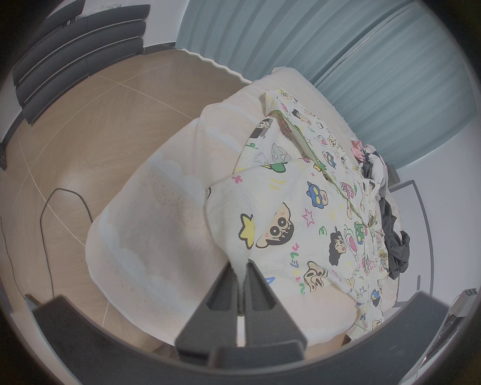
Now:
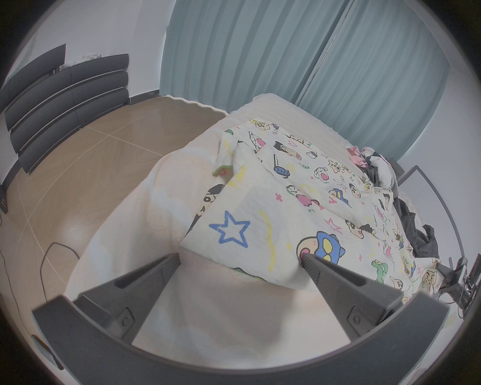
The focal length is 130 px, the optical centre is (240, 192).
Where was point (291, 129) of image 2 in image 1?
[306, 106]
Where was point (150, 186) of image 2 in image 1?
[205, 123]
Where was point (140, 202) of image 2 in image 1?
[198, 131]
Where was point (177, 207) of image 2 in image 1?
[228, 140]
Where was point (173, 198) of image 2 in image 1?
[224, 134]
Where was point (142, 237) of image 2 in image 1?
[205, 153]
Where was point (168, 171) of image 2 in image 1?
[217, 115]
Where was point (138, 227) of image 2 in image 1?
[201, 147]
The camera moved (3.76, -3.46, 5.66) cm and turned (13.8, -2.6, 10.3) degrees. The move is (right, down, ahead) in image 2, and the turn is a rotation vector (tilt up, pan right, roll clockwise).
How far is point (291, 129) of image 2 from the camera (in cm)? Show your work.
Same point in image 1: (306, 106)
Lens distortion: too large to triangulate
Depth by eye ≈ 36.9 cm
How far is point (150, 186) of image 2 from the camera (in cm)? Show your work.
Same point in image 1: (205, 123)
Lens distortion: too large to triangulate
Depth by eye ≈ 11.0 cm
